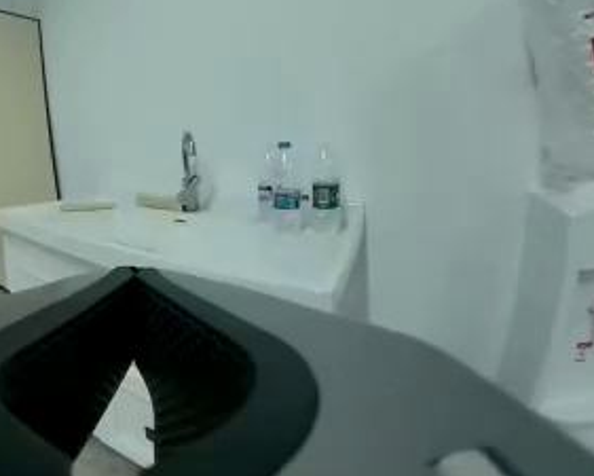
Q: What's the 3D distance the spot at (377,252) to the spot at (351,144)?
(A) 30 centimetres
(B) 135 centimetres
(C) 64 centimetres
(D) 286 centimetres
A: A
Q: How far is the spot at (81,53) from me, looking through this camera?
(A) 104 centimetres
(B) 184 centimetres
A: A
Q: Checking: how far is the spot at (351,144) from my camera right now?
(A) 91 centimetres
(B) 44 centimetres
A: A
Q: Looking at this photo, would you say the spot at (180,240) is nearer to the camera than the spot at (113,106)?
(A) No
(B) Yes
A: B
Q: distance the spot at (81,53) and the spot at (180,240)
(A) 34 centimetres
(B) 19 centimetres
(C) 110 centimetres
(D) 61 centimetres
A: C
Q: Could you figure out which of the spot at (377,252) and the spot at (432,104) is farther away?
(A) the spot at (432,104)
(B) the spot at (377,252)
A: B
Q: Guess how far the spot at (394,106) is from the lens.
(A) 131 centimetres
(B) 85 centimetres
(C) 55 centimetres
A: B
